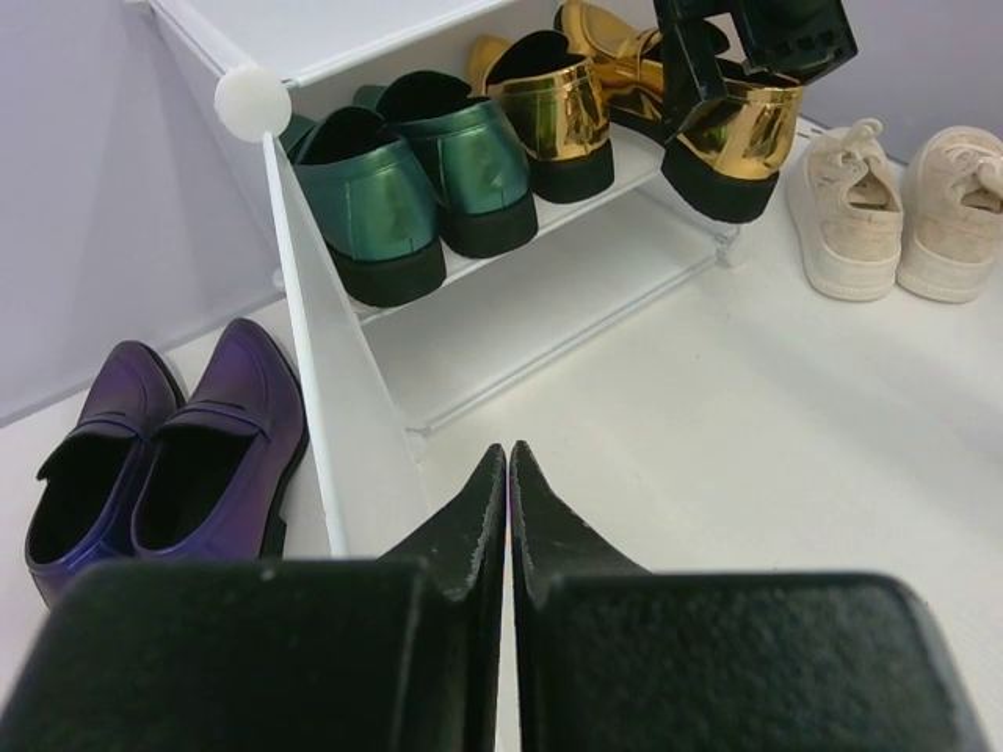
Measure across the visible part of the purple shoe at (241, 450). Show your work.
Actual size ~ 11.1 cm
Opposite edges: (161, 430), (297, 464)
Size in the image = sqrt((297 - 161)**2 + (464 - 430)**2) = 140 px
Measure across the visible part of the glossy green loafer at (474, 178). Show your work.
Actual size ~ 16.4 cm
Opposite edges: (407, 73), (518, 246)
Size in the image = sqrt((518 - 407)**2 + (246 - 73)**2) = 206 px
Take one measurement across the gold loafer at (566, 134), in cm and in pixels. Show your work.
Actual size ~ 14.4 cm
Opposite edges: (513, 44), (599, 190)
Size in the image = sqrt((599 - 513)**2 + (190 - 44)**2) = 169 px
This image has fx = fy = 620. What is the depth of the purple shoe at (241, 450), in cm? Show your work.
Depth = focal length * actual size / size in the image = 620 * 11.1 / 140 = 49.2 cm
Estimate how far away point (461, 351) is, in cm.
60.9
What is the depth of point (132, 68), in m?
0.525
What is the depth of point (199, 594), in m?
0.034
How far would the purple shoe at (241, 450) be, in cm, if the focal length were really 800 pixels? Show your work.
Depth = focal length * actual size / size in the image = 800 * 11.1 / 140 = 63.4 cm
